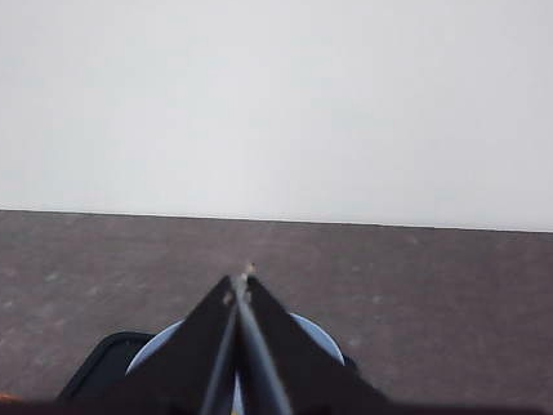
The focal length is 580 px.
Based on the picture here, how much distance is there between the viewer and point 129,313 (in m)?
0.666

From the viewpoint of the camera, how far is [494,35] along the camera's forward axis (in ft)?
2.344

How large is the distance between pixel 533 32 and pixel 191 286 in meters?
0.509

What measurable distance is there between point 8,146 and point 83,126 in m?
0.147

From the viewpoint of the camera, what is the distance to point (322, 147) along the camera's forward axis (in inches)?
32.24

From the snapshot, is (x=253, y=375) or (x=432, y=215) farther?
(x=432, y=215)

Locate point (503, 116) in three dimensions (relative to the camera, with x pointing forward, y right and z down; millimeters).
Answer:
(750, 284, -115)

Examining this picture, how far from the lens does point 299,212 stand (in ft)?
2.838

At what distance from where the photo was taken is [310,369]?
90 millimetres

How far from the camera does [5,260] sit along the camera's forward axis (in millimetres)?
801

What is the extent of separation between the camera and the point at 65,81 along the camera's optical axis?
2.840ft

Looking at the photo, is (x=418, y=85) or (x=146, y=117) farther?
(x=146, y=117)

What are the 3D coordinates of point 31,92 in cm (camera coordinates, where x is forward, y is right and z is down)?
(88.4, -38.4, -18.1)

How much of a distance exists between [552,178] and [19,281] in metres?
0.697

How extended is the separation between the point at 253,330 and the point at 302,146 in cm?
73.0

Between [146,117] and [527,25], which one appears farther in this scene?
[146,117]

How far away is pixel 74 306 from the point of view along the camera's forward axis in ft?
2.260

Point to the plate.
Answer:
(319, 339)
